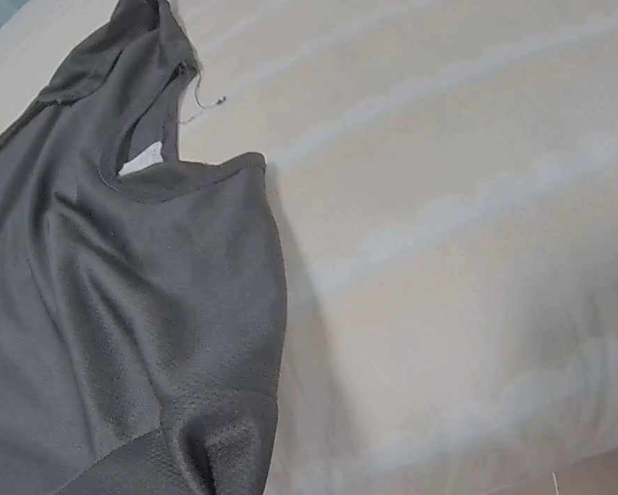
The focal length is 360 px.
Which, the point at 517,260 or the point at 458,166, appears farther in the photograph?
the point at 458,166

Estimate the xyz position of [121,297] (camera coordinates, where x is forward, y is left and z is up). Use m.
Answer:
(0.161, 0.091, -0.021)

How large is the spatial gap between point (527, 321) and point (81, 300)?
21.4cm

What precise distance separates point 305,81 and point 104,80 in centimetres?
21.1

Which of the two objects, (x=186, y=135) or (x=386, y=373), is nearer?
(x=386, y=373)

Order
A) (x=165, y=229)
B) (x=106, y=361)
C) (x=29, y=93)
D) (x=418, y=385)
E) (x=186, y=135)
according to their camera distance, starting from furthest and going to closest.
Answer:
1. (x=29, y=93)
2. (x=186, y=135)
3. (x=165, y=229)
4. (x=106, y=361)
5. (x=418, y=385)

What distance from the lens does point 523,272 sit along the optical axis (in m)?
0.141

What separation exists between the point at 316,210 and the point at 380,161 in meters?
0.039

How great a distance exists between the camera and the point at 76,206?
0.219 metres

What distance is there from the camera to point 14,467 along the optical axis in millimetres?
142

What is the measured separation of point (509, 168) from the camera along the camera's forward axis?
0.162m

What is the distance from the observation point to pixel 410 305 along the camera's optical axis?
14.6 cm

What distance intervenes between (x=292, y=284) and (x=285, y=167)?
0.068 m

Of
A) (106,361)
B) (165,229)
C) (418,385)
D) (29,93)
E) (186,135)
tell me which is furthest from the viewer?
(29,93)

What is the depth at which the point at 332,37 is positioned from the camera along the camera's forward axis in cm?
24.0

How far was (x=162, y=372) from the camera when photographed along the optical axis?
0.429 ft

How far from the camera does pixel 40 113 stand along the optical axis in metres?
0.339

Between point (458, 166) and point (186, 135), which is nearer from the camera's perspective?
point (458, 166)

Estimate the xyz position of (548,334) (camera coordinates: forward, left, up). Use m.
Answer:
(0.128, -0.092, -0.027)

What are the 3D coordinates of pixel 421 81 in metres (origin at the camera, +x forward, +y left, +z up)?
(0.200, -0.062, 0.091)

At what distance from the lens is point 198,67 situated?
270mm

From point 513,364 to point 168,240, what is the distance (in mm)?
160

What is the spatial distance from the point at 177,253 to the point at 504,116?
0.172 meters
